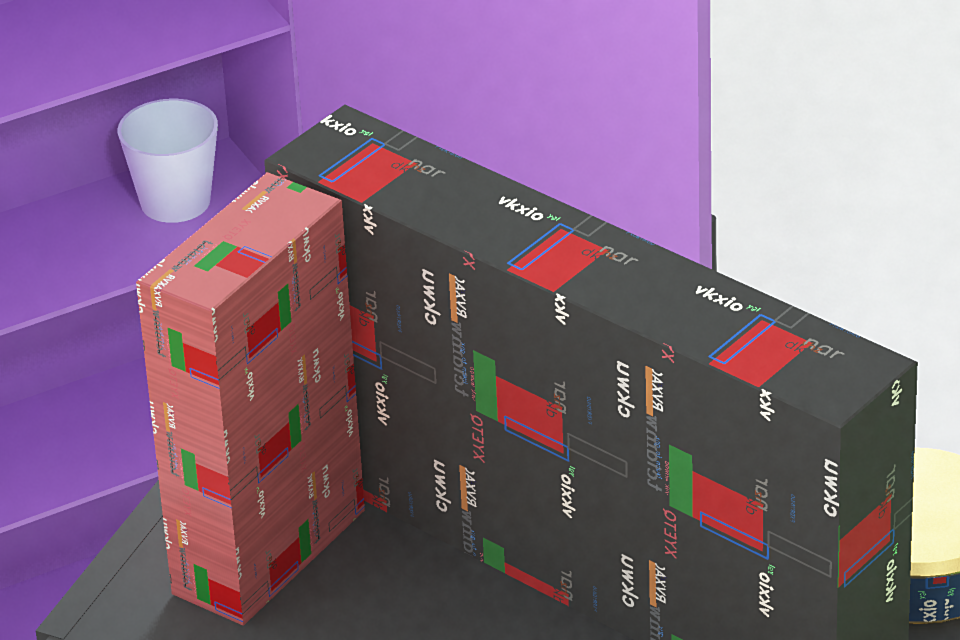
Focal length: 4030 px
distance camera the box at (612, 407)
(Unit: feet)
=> 5.4 ft.
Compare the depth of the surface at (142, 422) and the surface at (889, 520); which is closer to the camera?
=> The surface at (889, 520).
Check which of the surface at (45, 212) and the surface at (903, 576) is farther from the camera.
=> The surface at (45, 212).
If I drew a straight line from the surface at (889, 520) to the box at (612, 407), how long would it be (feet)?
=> 0.4 ft.
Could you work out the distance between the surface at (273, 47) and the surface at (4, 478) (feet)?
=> 1.5 ft.
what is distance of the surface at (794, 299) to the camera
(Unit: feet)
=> 13.1 ft.
